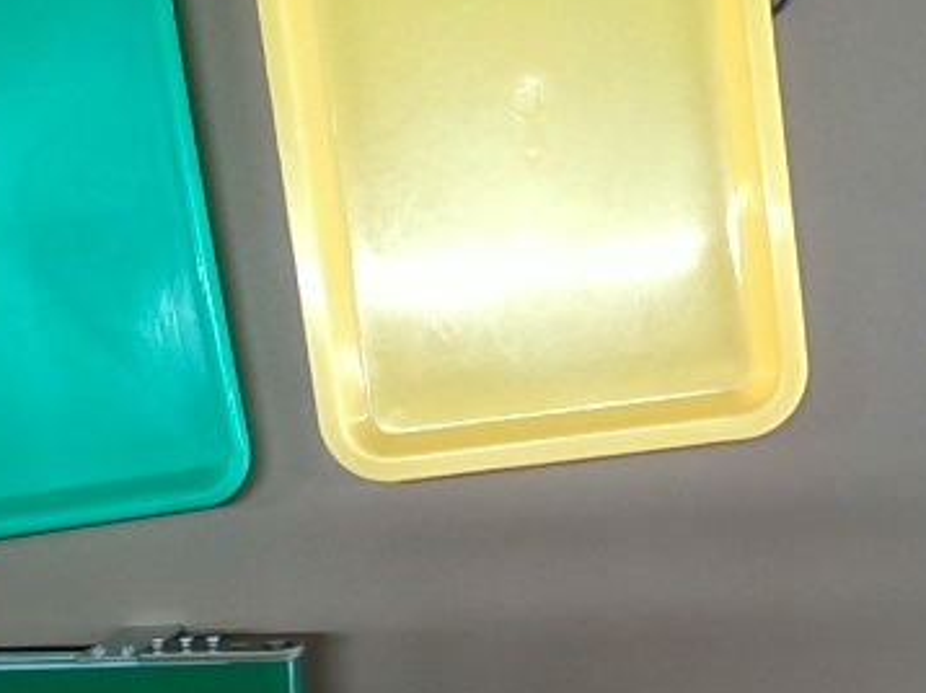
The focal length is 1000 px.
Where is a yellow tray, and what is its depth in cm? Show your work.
Position in the image: (521, 53)
Opposite edges: (284, 169), (780, 112)
Size in the image = √((780 − 284)² + (169 − 112)²) = 499 px
Actual size ≈ 26.3 cm
Distance = focal length × actual size ÷ size in the image = 1000 × 26.3 ÷ 499 = 52.7 cm
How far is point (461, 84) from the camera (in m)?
0.545
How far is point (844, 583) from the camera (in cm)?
56.9
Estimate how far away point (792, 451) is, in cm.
56.3
